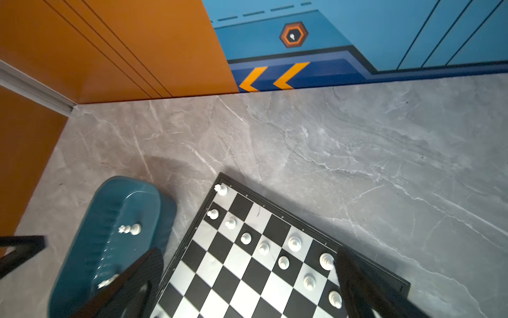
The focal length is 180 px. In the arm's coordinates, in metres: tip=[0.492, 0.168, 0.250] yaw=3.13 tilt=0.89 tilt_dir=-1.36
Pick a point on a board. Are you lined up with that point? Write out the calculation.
Board: pixel (219, 279)
Going straight down, the gripper lands at: (280, 240)
Offset right in the image ~ -0.102 m
Offset up in the image ~ -0.055 m
Image right, in the arm's axes = (cos(yaw), sin(yaw)) = (cos(3.13), sin(3.13)) = (-1.000, 0.012)
Image up, in the arm's axes = (-sin(yaw), cos(yaw)) = (-0.012, -1.000)
Move = offset right * image right + offset up * image up = -0.102 * (-1.000, 0.012) + (-0.055) * (-0.012, -1.000) = (0.103, 0.054) m
Target = tip + move = (0.492, 0.168) + (0.103, 0.054) = (0.595, 0.222) m
Length of the move = sqrt(0.103**2 + 0.054**2) = 0.116 m
Lined up (within 0.02 m)? 0.116 >= 0.02, so no
